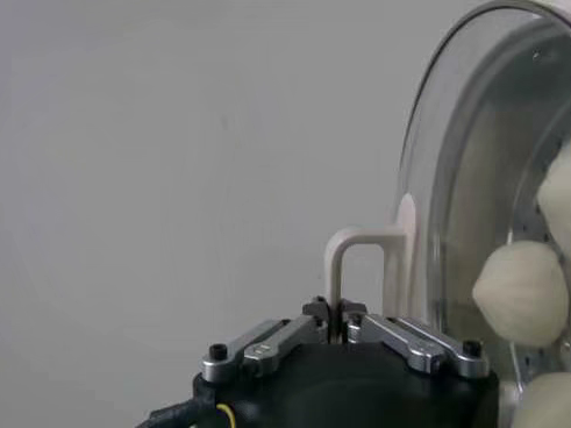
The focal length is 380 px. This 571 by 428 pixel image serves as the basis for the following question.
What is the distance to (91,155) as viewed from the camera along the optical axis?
1.828 feet

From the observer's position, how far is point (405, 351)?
0.515 feet

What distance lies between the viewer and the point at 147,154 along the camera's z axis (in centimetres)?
54.9

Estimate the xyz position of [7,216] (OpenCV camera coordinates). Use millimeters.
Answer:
(-402, 4, 580)

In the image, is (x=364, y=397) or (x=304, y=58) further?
(x=304, y=58)

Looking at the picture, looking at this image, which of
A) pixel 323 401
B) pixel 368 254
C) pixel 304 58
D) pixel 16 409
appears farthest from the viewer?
pixel 16 409

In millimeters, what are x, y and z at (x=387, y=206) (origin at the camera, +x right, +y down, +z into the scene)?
(145, -11, 532)

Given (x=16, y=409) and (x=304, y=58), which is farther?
(x=16, y=409)

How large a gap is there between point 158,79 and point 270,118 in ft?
0.531

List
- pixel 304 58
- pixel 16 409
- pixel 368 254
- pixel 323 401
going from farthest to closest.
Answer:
pixel 16 409 > pixel 368 254 > pixel 304 58 > pixel 323 401

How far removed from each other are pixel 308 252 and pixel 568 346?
349 mm

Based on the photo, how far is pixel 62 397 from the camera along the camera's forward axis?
60.5 cm

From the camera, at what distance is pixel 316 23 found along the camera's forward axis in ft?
1.661

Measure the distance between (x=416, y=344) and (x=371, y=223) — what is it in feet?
1.281

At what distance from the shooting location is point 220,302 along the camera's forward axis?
0.564 m

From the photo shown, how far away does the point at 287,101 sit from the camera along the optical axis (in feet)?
1.705

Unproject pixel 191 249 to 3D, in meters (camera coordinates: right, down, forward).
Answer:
(-0.134, 0.051, 0.558)

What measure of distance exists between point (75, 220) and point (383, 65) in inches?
19.16

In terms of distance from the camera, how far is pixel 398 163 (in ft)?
1.727

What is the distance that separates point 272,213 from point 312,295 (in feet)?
0.448

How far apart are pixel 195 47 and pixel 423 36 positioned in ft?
1.005

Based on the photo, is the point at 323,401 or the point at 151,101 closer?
the point at 323,401

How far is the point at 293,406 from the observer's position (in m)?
0.130
